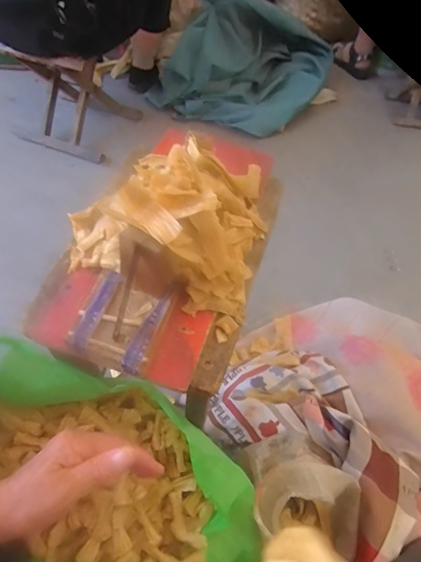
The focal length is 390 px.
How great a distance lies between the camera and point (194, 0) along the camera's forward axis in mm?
1421

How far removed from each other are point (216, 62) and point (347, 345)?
1.074 metres

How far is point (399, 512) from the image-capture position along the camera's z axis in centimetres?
57.8

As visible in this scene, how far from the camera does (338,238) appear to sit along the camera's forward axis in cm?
114.3

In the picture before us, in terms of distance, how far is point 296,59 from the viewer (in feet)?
5.059

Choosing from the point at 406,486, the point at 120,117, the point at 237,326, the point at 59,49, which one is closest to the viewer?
the point at 237,326

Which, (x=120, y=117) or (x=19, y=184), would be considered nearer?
(x=19, y=184)

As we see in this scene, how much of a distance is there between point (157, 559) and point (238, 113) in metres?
1.292

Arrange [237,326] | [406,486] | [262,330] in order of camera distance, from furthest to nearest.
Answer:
1. [262,330]
2. [406,486]
3. [237,326]

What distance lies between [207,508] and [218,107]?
124.5cm

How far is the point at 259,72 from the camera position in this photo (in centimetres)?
145.7

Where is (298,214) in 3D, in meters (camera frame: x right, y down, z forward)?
(0.269, -0.199, 1.197)

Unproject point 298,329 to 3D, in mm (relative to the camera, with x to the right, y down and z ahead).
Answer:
(202, 113, 890)

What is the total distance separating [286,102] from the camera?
55.98 inches

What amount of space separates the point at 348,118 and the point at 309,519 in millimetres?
1321

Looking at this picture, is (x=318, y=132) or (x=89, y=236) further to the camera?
(x=318, y=132)

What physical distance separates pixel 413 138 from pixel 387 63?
47.5cm

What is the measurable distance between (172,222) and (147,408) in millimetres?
311

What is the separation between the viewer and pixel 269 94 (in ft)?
4.697

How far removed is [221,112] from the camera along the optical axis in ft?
4.448

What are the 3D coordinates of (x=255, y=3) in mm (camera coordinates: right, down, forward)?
(169, -1048, 1534)

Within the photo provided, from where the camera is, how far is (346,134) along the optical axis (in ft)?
4.511

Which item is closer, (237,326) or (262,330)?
(237,326)
